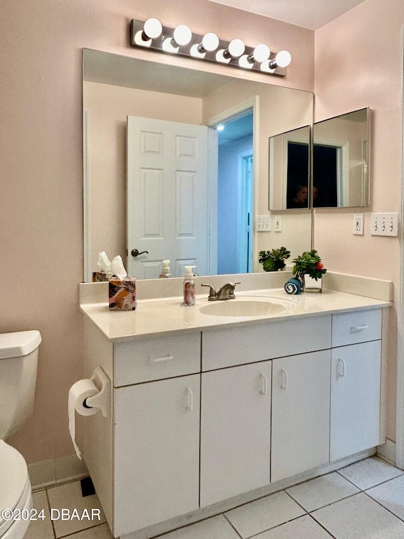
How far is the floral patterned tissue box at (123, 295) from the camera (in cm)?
169.8
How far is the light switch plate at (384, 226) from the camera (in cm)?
193.1
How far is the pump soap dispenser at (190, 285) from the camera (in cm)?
182.7
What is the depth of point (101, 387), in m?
1.38
